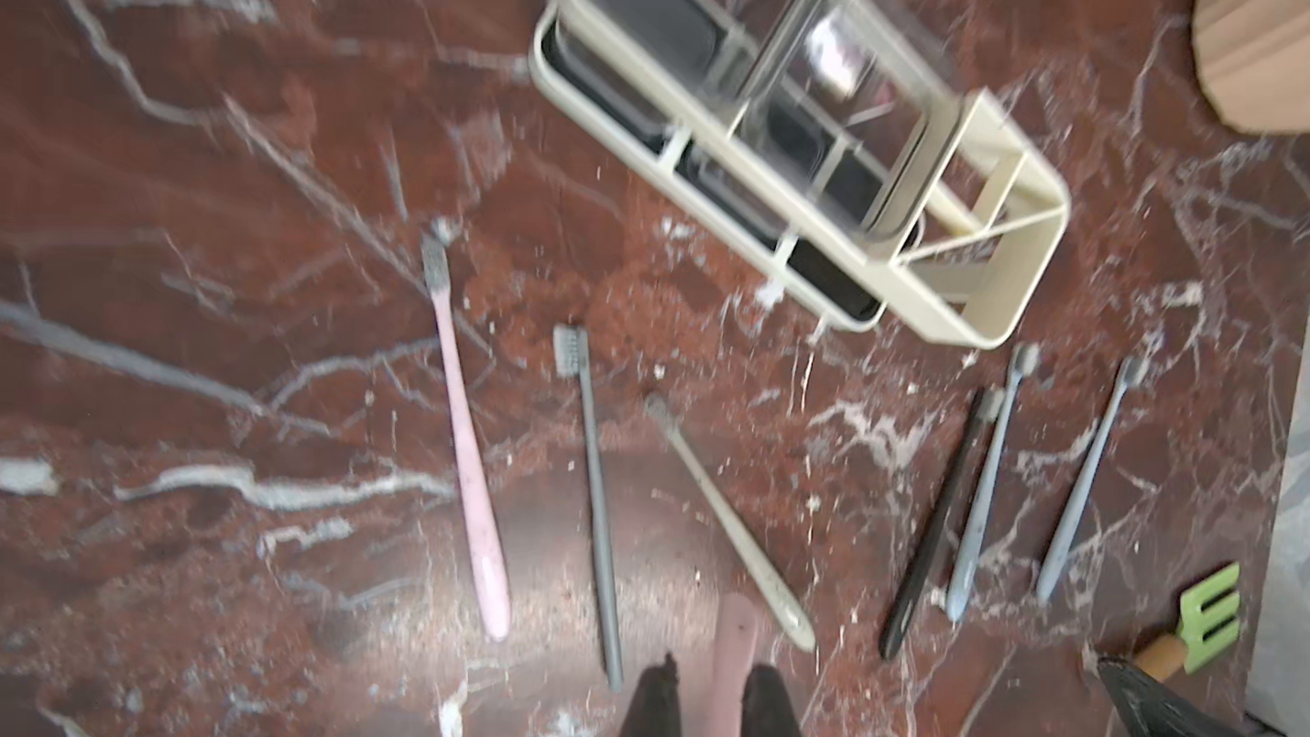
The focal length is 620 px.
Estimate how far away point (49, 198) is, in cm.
23.2
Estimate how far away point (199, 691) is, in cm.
26.6
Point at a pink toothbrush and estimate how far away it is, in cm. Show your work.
Location: (475, 500)
Edges: (434, 237), (500, 640)
Span in pixels = √((500 - 434)² + (640 - 237)²) = 408 px
Physical span ≈ 18.6 cm
Distance = focal length × physical span / span in pixels = 620 × 18.6 / 408 = 28.3 cm
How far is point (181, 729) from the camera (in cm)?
26.5
